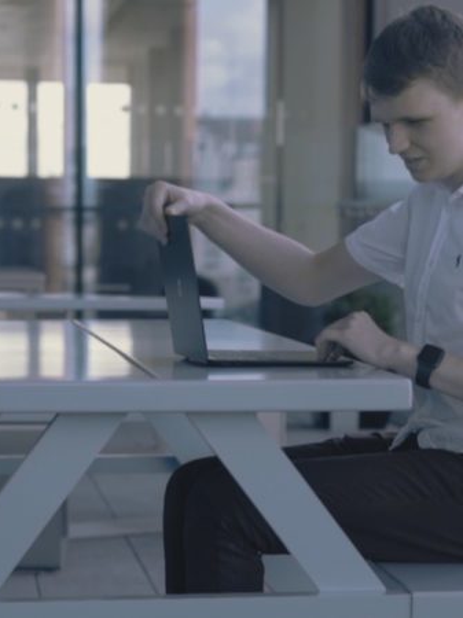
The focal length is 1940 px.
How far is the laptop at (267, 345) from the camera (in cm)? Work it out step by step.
Edges: (167, 215), (341, 366)
Physical size ≈ 32.6 cm
Size in the image = √((341 - 167)² + (366 - 215)²) = 230 px
Depth = focal length × physical size / size in the image = 1940 × 32.6 / 230 = 275.0 cm
